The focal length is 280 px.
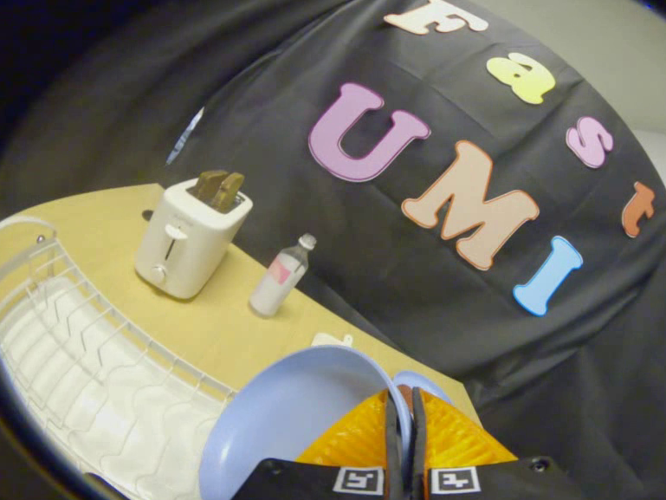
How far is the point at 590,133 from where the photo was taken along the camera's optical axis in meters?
0.69

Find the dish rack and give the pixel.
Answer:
(98,364)

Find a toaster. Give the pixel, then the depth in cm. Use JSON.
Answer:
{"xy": [190, 238], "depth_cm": 41.9}

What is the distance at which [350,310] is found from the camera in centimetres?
92.0

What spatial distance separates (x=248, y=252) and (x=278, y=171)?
0.32 metres

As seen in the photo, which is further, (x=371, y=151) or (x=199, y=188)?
(x=371, y=151)

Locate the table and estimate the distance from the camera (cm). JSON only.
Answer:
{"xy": [219, 321], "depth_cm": 50.3}

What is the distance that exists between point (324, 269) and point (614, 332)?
48.52 inches

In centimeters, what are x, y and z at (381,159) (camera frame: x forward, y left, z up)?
(83.0, -13.5, 32.1)

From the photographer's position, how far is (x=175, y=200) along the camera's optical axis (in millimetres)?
405

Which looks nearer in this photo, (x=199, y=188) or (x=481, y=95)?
(x=199, y=188)

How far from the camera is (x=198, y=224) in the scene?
1.378 feet

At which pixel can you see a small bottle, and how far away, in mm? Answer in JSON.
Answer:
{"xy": [280, 277], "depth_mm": 556}

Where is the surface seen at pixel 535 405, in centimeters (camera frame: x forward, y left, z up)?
(76.1, -78.7, -72.8)

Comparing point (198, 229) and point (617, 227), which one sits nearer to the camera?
point (198, 229)

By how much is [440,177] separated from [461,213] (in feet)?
0.49

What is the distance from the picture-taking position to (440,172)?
0.81 m

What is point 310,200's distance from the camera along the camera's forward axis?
87.9 cm

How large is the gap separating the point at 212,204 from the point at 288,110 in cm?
54.6

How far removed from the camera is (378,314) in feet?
2.98

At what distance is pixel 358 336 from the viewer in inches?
28.30
